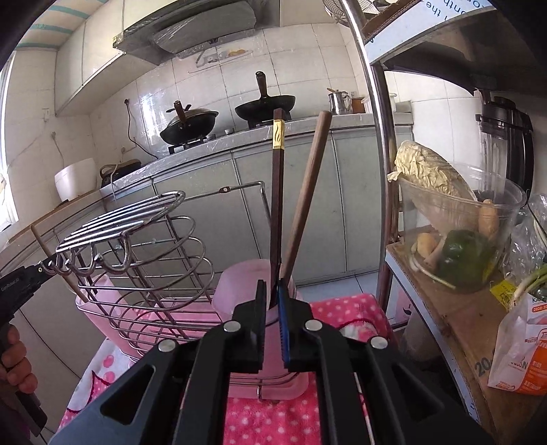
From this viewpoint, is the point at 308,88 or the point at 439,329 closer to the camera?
the point at 439,329

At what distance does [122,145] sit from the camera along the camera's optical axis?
1.247 meters

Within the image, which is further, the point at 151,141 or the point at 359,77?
the point at 151,141

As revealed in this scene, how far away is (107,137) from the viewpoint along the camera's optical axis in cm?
120.7

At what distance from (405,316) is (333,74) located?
1.396 meters

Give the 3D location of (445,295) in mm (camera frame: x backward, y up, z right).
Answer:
(-220, -92, 254)

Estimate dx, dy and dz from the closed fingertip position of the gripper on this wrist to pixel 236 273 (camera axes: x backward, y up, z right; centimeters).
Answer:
(-3.5, 0.4, -3.0)

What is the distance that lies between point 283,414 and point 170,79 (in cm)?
171.2

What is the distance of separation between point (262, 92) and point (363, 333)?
896mm

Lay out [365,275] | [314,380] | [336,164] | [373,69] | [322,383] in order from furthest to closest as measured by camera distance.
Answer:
1. [365,275]
2. [336,164]
3. [373,69]
4. [314,380]
5. [322,383]

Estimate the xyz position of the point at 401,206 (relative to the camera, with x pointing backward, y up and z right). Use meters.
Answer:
(-0.355, 0.053, 0.254)

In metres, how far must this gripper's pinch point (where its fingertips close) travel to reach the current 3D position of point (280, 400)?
0.181

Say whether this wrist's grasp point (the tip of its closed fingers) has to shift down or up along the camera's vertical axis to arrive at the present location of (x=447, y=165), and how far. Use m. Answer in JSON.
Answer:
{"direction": "up", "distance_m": 0.142}

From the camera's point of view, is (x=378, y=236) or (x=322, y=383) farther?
(x=378, y=236)

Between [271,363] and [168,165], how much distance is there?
2.821 feet

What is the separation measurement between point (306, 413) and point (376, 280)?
0.942 metres

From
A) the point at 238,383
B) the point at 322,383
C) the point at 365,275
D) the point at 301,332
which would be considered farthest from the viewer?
the point at 365,275

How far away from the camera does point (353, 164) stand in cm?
77.1

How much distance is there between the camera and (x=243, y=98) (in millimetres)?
1143

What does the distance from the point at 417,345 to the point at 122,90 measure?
218.2 cm

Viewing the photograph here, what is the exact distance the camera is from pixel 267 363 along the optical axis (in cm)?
16.0

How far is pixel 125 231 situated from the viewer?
98 mm

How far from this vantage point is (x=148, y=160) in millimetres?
1311

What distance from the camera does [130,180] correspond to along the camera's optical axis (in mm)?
810

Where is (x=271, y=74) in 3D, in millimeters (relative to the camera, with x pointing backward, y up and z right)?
(-1065, 1008, -4)

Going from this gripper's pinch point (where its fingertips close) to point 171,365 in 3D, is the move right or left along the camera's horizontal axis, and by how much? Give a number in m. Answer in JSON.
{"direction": "left", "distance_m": 0.036}

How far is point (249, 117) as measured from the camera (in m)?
0.933
